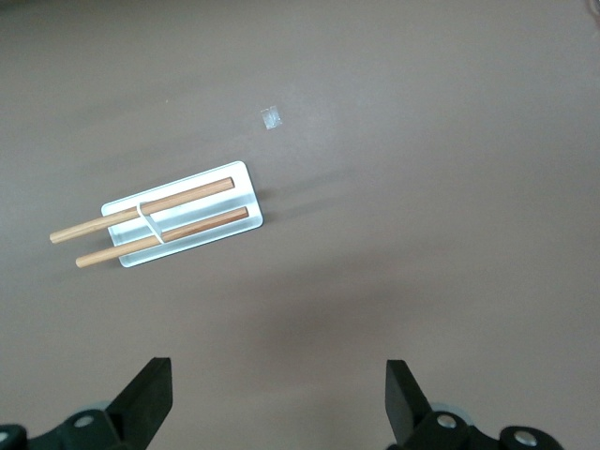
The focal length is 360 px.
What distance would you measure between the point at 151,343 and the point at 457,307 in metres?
0.504

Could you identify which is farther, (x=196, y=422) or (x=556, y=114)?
(x=196, y=422)

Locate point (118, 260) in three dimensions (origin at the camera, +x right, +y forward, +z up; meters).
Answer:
(-0.299, 0.587, -0.051)

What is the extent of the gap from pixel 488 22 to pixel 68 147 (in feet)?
2.185

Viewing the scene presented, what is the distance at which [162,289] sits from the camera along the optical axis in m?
0.590

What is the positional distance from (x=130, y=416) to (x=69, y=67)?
2.008ft

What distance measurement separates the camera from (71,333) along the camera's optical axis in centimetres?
60.4

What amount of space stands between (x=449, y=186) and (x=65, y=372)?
0.705 meters

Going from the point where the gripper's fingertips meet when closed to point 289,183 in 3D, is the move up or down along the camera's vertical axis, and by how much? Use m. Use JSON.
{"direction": "up", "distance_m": 0.133}

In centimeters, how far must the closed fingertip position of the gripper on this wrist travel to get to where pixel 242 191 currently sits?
42.5

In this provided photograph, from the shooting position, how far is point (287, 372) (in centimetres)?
60.1

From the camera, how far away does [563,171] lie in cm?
55.2

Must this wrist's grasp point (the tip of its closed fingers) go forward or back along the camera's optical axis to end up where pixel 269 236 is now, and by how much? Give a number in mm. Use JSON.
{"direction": "forward", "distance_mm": 411}

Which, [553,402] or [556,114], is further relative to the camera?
[553,402]

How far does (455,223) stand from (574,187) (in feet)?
0.620

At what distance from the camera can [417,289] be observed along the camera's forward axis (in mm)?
579

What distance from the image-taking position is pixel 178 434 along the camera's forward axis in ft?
2.034

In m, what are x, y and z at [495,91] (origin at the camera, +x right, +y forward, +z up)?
(0.289, 0.540, 0.206)

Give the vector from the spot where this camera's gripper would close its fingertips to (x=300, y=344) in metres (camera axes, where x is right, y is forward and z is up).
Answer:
(0.006, 0.430, -0.127)

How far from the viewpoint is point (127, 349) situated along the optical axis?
1.982 feet

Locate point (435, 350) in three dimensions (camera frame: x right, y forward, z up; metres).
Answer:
(0.216, 0.590, -0.198)

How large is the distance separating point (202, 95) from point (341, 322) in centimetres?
41.6

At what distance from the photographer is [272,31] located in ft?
1.765

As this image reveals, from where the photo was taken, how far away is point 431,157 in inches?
21.82

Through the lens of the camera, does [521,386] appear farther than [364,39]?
Yes
